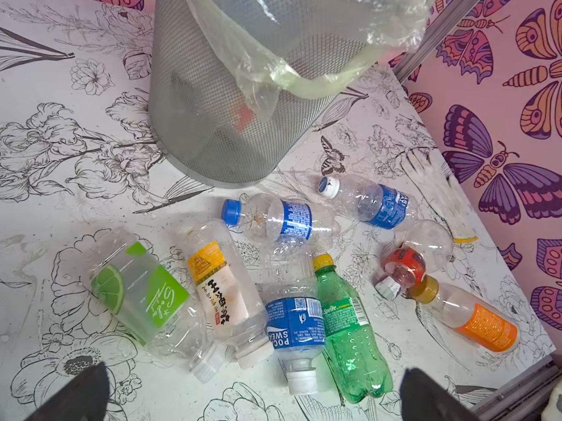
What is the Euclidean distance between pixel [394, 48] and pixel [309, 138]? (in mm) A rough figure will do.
347 mm

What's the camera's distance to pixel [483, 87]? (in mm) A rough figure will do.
747 mm

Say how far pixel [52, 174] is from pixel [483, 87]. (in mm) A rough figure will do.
871 mm

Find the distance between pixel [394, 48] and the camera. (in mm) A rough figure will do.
231 mm

